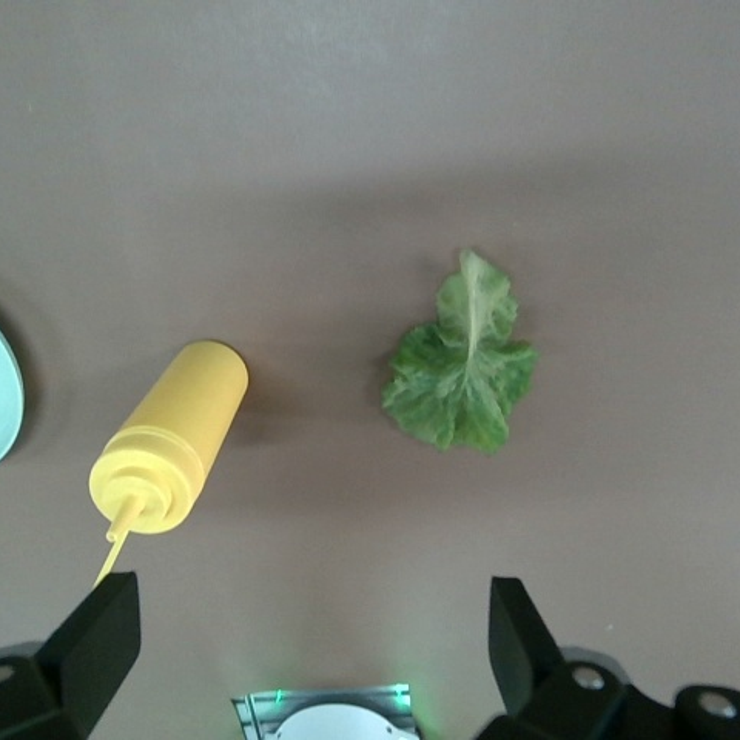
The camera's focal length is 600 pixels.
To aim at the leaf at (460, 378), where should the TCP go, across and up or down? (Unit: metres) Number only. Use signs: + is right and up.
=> (+0.093, +0.019)
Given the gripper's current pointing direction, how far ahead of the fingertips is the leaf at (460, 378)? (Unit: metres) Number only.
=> 0.310
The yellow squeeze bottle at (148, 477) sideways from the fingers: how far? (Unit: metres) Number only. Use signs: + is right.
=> -0.106
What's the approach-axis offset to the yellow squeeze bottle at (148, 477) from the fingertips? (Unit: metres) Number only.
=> 0.169
